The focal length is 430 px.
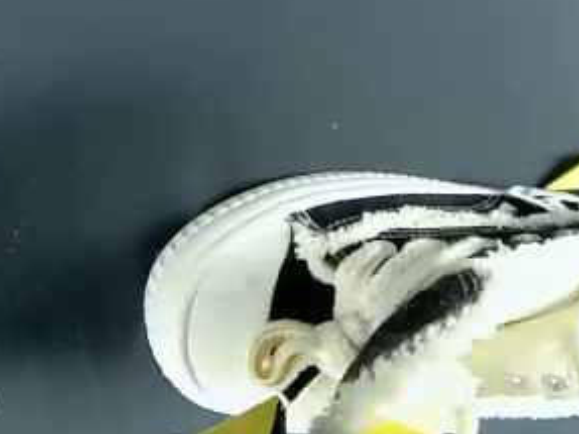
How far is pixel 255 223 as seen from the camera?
17.3 cm

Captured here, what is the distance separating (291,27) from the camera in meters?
0.19

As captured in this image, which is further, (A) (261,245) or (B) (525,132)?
(B) (525,132)

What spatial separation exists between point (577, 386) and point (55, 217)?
242mm

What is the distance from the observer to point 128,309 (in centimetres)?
18.3

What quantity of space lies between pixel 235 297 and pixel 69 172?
9.3cm

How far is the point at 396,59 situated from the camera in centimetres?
20.6

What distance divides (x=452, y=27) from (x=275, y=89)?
11.1cm

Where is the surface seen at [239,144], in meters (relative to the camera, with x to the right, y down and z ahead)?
(-0.023, -0.033, 0.190)

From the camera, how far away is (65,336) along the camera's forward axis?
0.17 m

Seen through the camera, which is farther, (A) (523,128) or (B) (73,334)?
(A) (523,128)

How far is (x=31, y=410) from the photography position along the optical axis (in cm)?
17.1

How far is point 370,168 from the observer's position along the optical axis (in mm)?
206

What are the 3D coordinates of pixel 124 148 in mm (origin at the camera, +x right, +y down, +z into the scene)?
(-73, -31, 178)

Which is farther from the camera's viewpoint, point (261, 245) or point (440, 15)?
point (440, 15)

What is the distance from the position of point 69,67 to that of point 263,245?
12.2cm

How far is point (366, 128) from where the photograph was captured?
0.670ft
